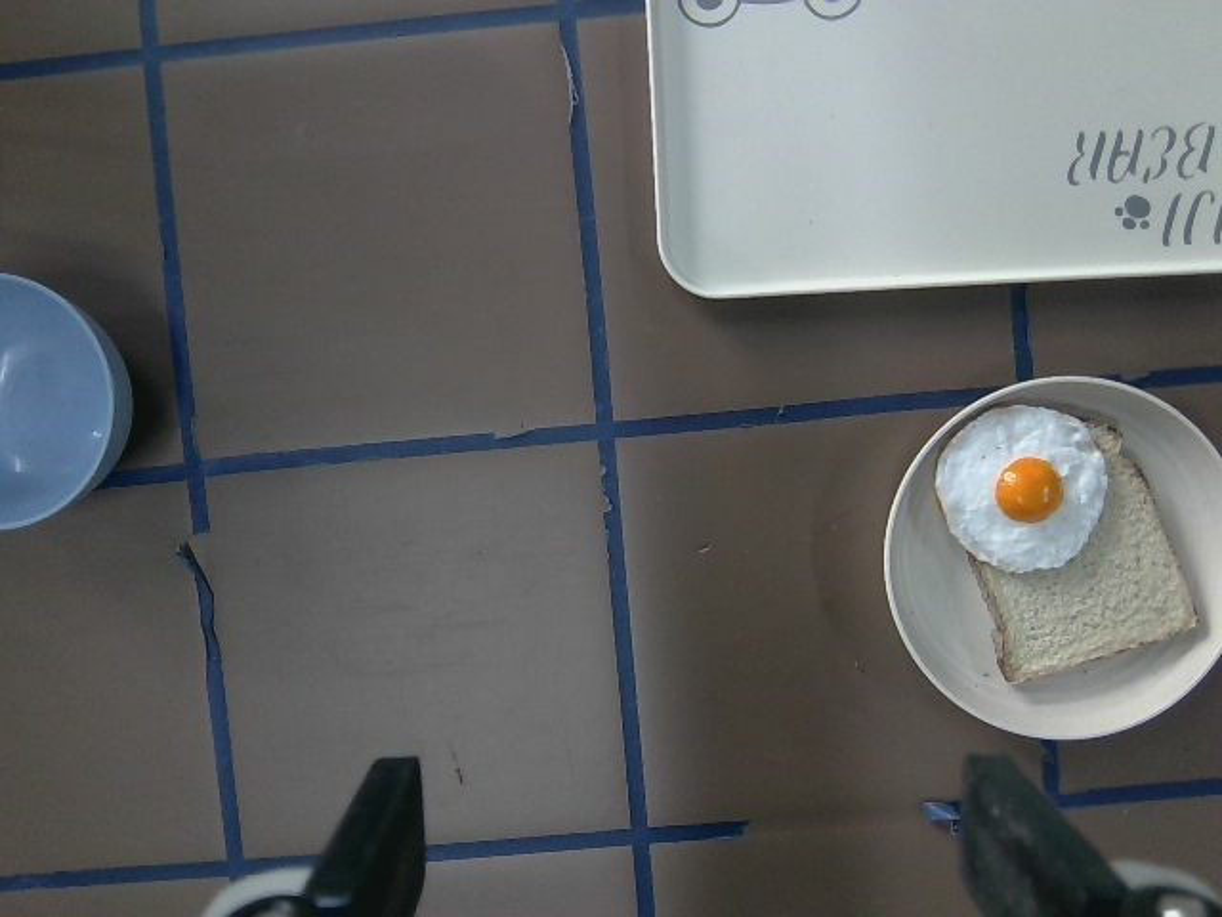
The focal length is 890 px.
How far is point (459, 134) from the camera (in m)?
0.502
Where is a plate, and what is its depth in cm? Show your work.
Pixel: (1110, 696)
Edges: (1053, 377), (1053, 738)
Span in pixels = 738 - 377 = 361 px
True span ~ 19.7 cm
Depth = focal length * true span / span in pixels = 890 * 19.7 / 361 = 48.6 cm
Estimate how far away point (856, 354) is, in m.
0.502
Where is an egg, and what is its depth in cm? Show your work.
Pixel: (1020, 482)
Edges: (936, 489), (1106, 489)
Span in pixels = 1106 - 936 = 170 px
True span ~ 9.1 cm
Depth = focal length * true span / span in pixels = 890 * 9.1 / 170 = 47.6 cm
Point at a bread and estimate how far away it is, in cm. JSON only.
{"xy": [1117, 597], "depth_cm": 48.5}
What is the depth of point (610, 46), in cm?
49.9
